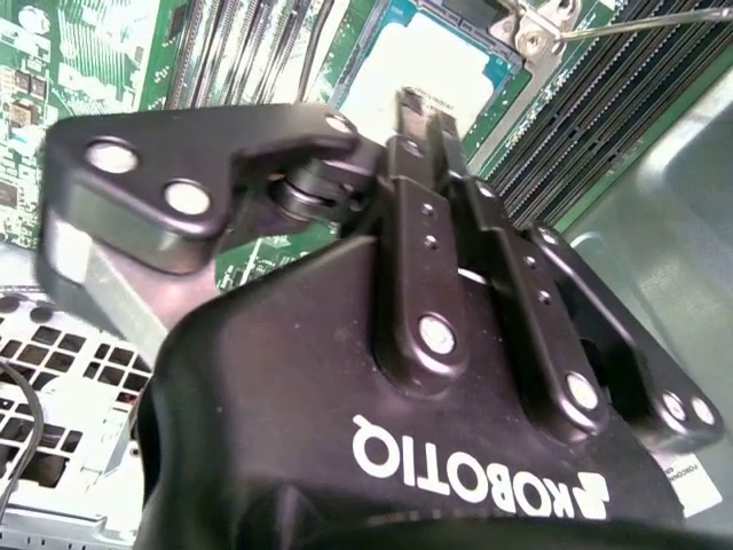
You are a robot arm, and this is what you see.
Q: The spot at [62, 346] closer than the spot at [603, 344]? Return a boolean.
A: false
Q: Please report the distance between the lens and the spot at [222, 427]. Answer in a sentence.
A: In this image, the depth of the spot at [222, 427] is roughly 1.9 inches.
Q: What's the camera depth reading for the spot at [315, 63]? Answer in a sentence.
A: The z-distance from the camera to the spot at [315, 63] is 5.9 inches.
